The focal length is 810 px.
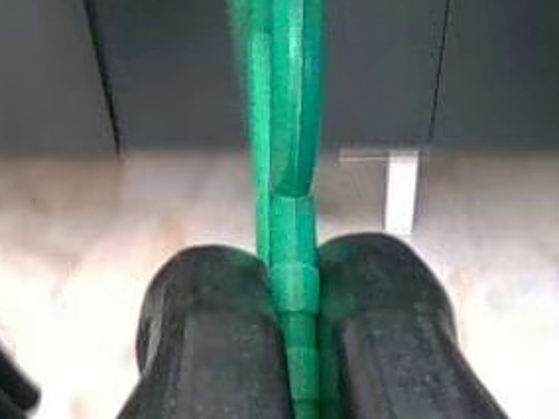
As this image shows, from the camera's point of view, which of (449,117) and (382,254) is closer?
(382,254)

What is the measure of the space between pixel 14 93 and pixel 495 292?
0.664 meters

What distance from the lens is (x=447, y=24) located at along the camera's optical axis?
825 millimetres

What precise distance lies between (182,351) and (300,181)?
3.0 centimetres

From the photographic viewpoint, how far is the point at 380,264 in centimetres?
8.5

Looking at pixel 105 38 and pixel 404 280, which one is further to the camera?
pixel 105 38

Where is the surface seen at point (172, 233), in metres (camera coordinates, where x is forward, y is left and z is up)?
(1.178, 0.159, -0.035)

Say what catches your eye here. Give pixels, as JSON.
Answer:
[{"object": "green hanger", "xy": [280, 115]}]

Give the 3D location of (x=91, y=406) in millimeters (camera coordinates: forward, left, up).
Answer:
(985, 236, -247)

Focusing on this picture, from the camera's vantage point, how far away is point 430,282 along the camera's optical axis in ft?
0.284

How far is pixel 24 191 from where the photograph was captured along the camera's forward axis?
4.090 ft

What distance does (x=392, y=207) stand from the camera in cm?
113.0

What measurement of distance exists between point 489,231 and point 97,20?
61.9cm

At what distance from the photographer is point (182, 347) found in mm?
71

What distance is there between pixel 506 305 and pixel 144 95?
1.772 ft

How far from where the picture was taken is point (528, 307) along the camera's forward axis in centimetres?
105.9

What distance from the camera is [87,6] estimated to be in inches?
33.17

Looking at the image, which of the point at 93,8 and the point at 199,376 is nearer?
the point at 199,376
